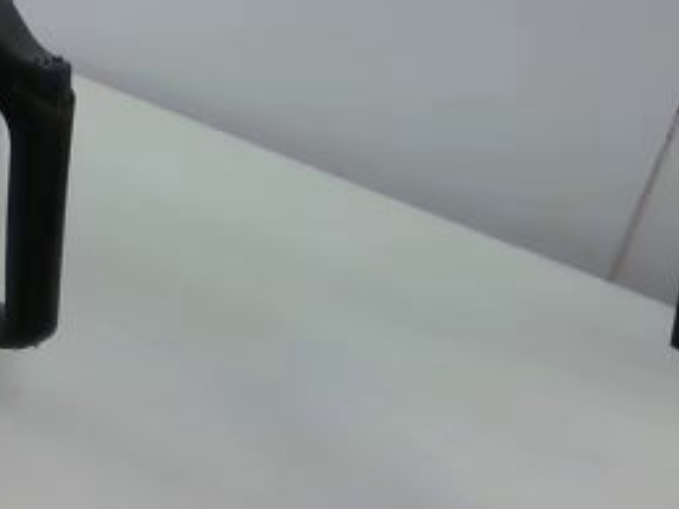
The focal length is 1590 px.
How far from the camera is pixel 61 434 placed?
1.614 ft

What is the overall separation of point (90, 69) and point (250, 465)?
441mm

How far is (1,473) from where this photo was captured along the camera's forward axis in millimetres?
457

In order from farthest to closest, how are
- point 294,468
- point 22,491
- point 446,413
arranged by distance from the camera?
point 446,413 > point 294,468 > point 22,491

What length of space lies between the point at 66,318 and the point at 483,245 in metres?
0.322

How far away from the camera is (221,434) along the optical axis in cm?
53.1

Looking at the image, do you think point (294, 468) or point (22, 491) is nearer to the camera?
point (22, 491)

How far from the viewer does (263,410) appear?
0.559 meters

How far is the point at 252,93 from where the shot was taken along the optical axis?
0.893 meters

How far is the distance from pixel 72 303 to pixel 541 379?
0.685ft

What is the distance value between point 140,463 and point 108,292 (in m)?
0.131

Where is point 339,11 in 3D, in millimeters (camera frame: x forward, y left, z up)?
(871, 0, 133)

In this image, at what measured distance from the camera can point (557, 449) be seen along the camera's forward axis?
24.33 inches

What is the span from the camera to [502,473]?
1.902ft

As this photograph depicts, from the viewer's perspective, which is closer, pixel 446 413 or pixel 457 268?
pixel 446 413

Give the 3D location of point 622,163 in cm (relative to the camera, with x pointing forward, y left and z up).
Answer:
(86.7, -14.8, 4.9)

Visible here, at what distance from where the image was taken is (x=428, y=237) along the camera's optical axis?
82.2 cm

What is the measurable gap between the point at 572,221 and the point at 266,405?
35.7 centimetres

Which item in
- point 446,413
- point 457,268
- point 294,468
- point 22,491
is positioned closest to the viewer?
point 22,491

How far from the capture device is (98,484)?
0.472 m

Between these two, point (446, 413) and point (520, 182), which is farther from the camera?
point (520, 182)

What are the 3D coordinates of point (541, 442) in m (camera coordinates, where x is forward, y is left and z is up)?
(0.621, -0.075, -0.070)

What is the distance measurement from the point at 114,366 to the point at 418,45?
0.371 m
